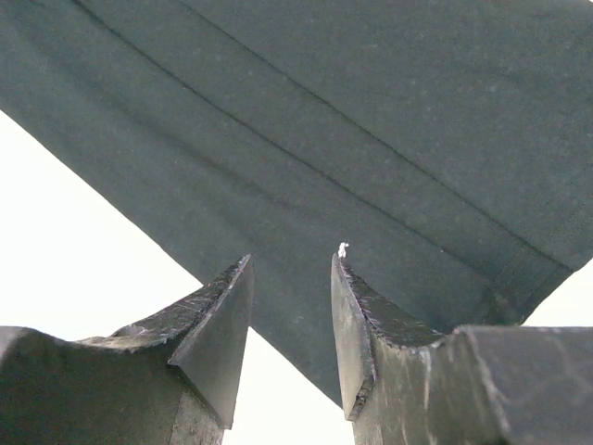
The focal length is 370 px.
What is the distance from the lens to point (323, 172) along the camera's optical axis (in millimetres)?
244

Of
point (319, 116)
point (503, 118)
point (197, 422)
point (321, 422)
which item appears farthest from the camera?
point (321, 422)

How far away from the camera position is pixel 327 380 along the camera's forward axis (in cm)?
25.8

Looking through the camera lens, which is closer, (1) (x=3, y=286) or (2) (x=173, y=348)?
(2) (x=173, y=348)

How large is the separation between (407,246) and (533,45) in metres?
0.134

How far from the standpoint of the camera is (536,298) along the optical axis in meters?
0.215

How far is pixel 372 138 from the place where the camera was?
0.766 ft

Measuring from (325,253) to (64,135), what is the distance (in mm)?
240

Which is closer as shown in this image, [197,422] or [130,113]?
[197,422]

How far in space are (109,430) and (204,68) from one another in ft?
0.836

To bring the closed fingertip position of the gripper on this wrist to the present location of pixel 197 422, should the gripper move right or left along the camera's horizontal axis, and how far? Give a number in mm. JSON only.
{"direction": "left", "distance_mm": 17}

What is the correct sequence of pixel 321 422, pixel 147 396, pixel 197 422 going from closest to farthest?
pixel 147 396, pixel 197 422, pixel 321 422

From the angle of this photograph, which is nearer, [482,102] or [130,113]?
[482,102]

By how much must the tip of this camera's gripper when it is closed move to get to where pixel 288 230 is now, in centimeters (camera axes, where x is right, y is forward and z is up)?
(-0.5, 10.5, 1.2)

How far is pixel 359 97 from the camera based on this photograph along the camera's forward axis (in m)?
0.233

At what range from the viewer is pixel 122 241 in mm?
297

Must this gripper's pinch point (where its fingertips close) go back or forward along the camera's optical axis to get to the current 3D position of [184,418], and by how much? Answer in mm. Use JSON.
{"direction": "back", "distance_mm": 79}

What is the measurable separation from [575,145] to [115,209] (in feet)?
1.057

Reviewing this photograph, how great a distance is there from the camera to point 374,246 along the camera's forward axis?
0.786ft

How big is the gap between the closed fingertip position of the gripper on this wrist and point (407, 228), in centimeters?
11.1

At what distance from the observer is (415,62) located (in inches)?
8.71

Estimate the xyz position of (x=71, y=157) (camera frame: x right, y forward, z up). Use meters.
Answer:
(-0.194, 0.302, 0.053)

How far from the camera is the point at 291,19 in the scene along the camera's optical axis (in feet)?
0.787

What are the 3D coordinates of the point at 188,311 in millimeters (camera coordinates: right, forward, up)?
(-29, 90, -22)

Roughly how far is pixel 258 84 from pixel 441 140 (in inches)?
5.01

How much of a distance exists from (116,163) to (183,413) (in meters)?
0.269

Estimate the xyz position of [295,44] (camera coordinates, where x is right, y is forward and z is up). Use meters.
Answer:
(-0.006, 0.241, 0.117)
